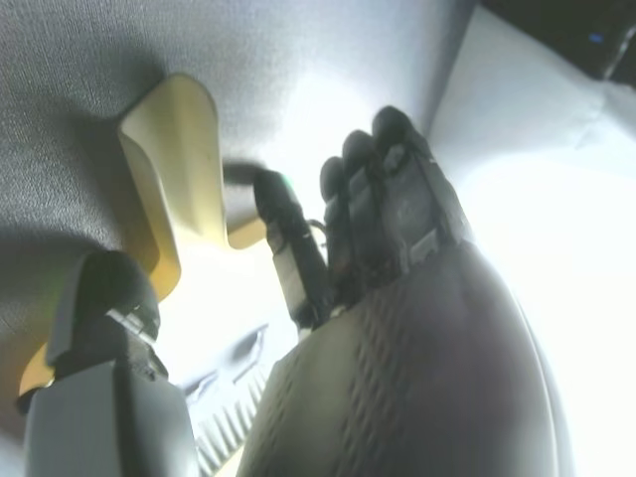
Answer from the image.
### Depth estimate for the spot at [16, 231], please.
Approximately 10.5 centimeters.

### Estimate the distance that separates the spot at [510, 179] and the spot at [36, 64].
Approximately 35.0 centimeters.

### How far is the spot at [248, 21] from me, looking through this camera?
Approximately 13.2 centimeters.

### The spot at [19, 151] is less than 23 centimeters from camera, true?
Yep.

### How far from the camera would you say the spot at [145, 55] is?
Approximately 10.9 centimeters.

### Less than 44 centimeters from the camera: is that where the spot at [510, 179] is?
Yep.

